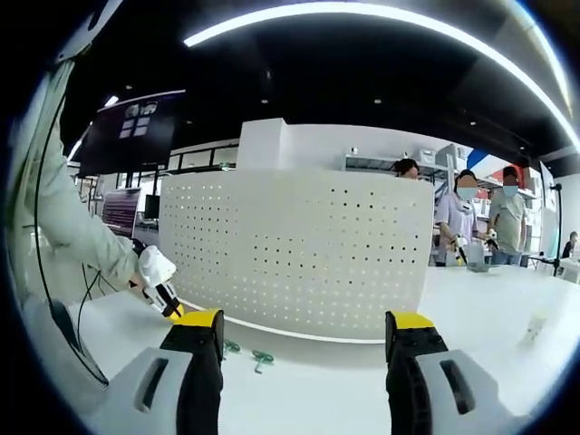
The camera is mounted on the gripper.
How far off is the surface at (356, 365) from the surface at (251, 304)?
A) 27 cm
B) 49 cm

A

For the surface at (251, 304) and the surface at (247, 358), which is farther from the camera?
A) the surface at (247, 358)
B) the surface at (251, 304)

B

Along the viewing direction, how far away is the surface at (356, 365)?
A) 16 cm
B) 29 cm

B

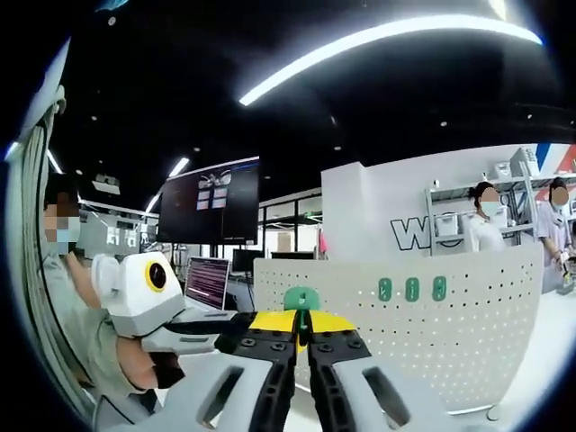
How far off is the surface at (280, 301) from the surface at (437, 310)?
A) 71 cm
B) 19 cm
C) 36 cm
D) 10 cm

C

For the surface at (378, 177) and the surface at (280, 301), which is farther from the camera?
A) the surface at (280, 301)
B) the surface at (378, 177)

B

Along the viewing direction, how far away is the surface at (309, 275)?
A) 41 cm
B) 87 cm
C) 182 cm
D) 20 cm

A

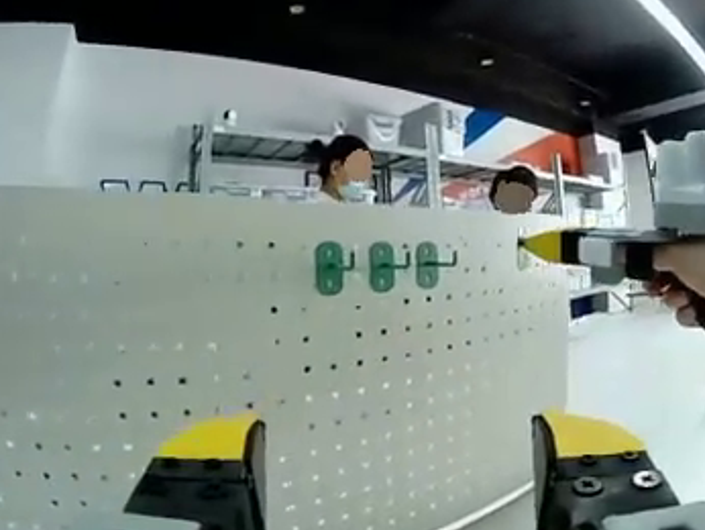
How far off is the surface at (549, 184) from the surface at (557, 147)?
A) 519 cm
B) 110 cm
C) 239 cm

B

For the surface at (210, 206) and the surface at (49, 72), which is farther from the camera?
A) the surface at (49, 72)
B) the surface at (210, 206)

A

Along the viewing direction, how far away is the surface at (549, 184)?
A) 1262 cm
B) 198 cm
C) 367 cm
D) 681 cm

C

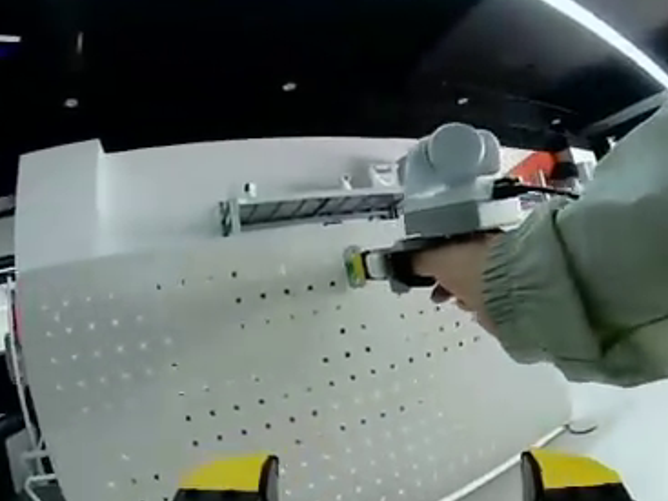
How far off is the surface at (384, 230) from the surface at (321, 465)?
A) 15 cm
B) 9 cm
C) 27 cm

C

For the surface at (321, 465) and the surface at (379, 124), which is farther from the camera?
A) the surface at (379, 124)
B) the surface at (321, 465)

A

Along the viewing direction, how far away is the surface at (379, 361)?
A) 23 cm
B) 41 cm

B

